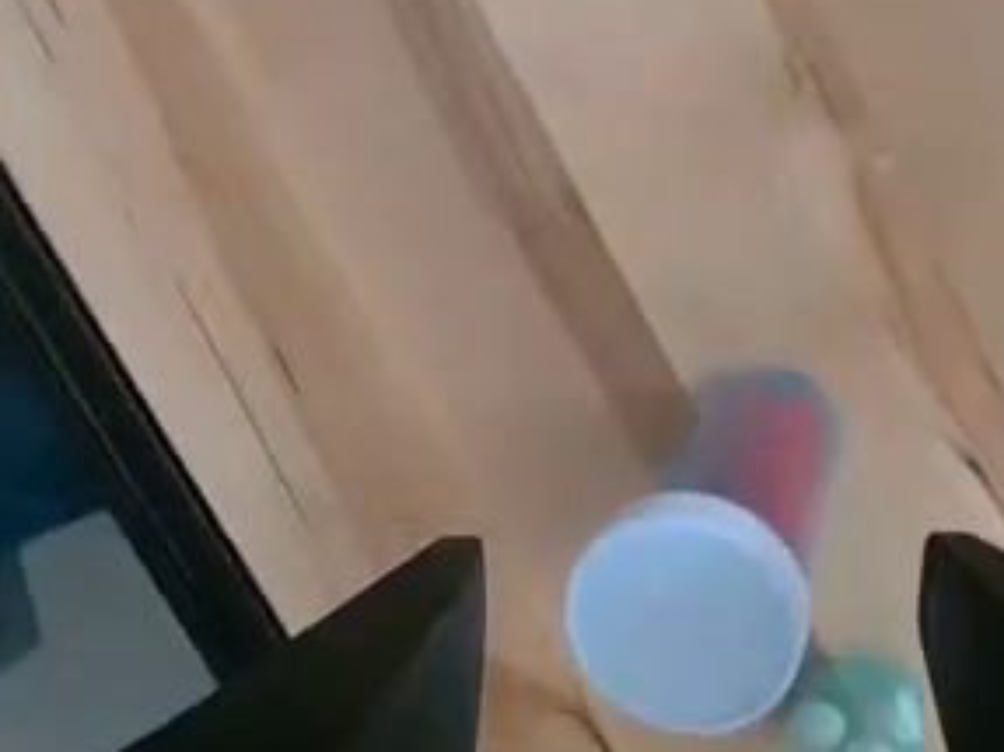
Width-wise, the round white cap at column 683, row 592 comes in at 2.6 cm.
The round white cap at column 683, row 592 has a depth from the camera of 12.4 cm.
